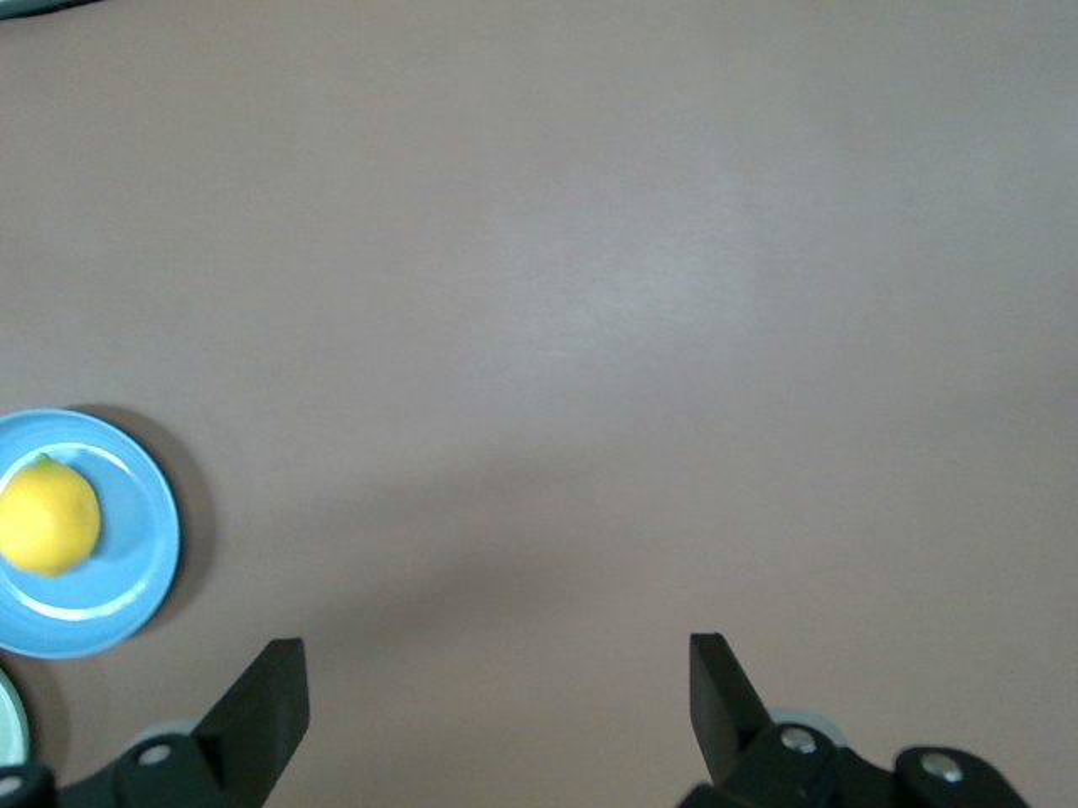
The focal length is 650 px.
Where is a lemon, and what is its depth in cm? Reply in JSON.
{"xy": [51, 514], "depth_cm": 47.8}
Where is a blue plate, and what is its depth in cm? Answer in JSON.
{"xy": [76, 613], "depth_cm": 52.9}
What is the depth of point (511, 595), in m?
0.54
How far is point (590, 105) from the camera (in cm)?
51.6
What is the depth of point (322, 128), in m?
0.52
